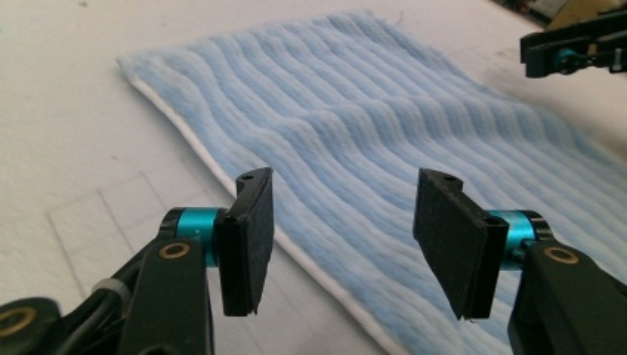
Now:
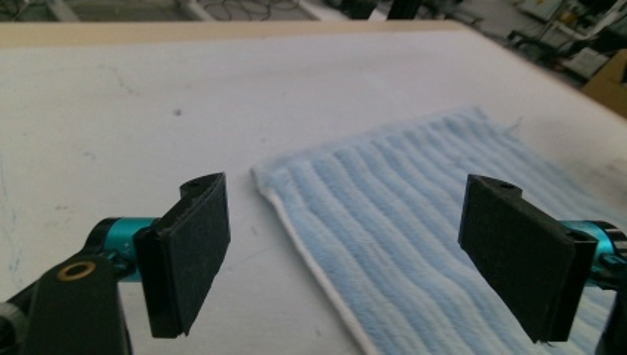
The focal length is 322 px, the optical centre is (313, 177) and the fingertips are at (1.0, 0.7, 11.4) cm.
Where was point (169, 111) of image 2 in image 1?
[75, 3]
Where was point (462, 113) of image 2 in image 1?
[349, 11]
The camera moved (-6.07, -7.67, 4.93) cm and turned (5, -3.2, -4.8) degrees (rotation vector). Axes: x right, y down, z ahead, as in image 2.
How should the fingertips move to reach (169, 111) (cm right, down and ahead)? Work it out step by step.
In image 1: (75, 3)
Lens distortion: small
With the camera's turn undone = (75, 3) rotated by (-5, 3.2, 4.8) degrees = (124, 26)
Parallax in y = 26 − 111 = -85 px
Pixels from centre = 26 − 177 = -151 px
Depth = (focal length × move down − pixels from centre × move ahead) ÷ parallax = (322 × (-7.67) − (-151) × 4.93) ÷ (-85) = (-2469.74 − (-744.43)) ÷ (-85) = -1725.31 ÷ (-85) = 20.3 cm
Right of the camera = (x − centre x) × depth ÷ focal length = (169 − 313) × 20.3 ÷ 322 = -9.1 cm
Down from the camera = (y − centre y) × depth ÷ focal length = (111 − 177) × 20.3 ÷ 322 = -4.2 cm
From the fingertips = (right, down, depth) − fingertips = (-9.1, -4.2, 20.3) − (1.0, 0.7, 11.4) = (-10.1, -4.9, 8.9) cm
Between the fingers? no
